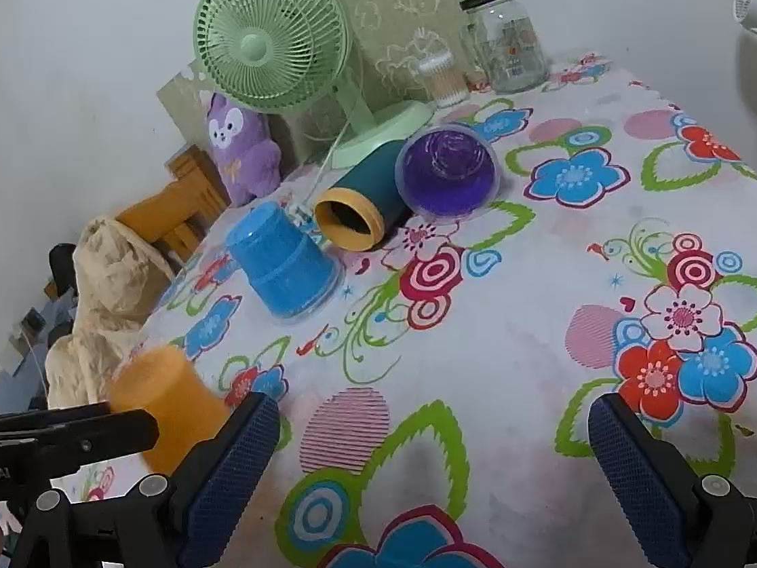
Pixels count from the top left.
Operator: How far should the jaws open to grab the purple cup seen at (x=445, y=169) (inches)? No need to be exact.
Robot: about 3 inches
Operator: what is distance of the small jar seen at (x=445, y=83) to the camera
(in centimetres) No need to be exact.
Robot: about 56 centimetres
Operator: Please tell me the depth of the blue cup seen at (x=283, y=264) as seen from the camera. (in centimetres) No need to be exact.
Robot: about 29 centimetres
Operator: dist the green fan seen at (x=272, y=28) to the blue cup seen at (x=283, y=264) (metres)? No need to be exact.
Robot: about 0.31 metres
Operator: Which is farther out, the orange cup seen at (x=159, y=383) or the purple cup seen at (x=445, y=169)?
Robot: the purple cup
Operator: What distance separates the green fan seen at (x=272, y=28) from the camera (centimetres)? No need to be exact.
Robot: about 39 centimetres
